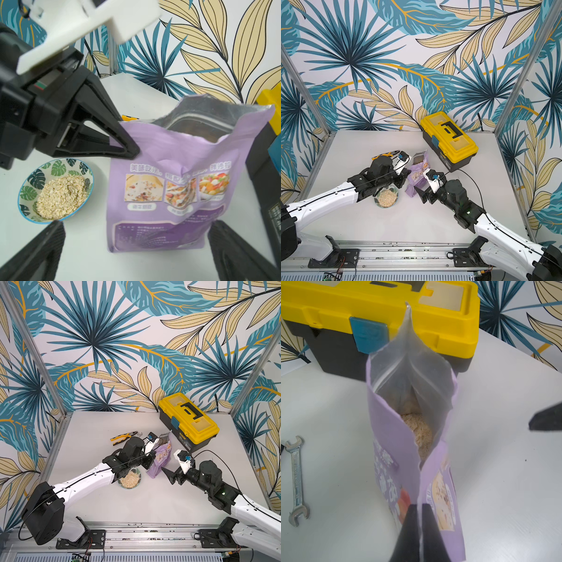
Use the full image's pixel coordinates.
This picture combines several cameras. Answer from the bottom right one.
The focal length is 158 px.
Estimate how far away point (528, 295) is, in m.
0.47
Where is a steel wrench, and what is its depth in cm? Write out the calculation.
Location: (298, 480)
Opposite edges: (295, 442), (299, 516)
Span in pixels = √((299 − 295)² + (516 − 442)²) = 74 px
Actual span ≈ 12.4 cm
Distance = focal length × actual span ÷ span in pixels = 158 × 12.4 ÷ 74 = 26.5 cm
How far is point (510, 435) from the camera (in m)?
0.35
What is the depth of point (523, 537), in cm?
25.2
